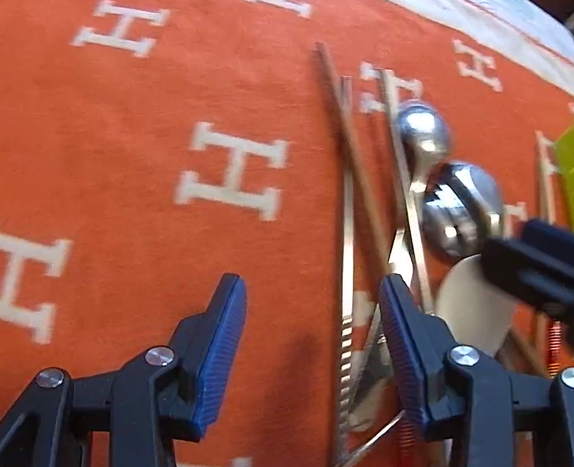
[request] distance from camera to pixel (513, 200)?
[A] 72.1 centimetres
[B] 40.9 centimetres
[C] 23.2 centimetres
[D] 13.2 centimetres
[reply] [C] 23.2 centimetres
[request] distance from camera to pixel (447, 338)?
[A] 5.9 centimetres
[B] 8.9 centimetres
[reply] [B] 8.9 centimetres
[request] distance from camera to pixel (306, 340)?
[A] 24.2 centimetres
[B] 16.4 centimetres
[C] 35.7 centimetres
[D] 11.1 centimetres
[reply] [B] 16.4 centimetres
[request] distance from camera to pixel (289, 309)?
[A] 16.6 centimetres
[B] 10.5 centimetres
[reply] [A] 16.6 centimetres
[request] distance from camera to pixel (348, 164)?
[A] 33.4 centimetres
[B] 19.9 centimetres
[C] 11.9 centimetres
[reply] [B] 19.9 centimetres
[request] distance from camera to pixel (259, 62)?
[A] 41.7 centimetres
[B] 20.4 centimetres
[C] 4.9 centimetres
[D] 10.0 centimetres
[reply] [B] 20.4 centimetres
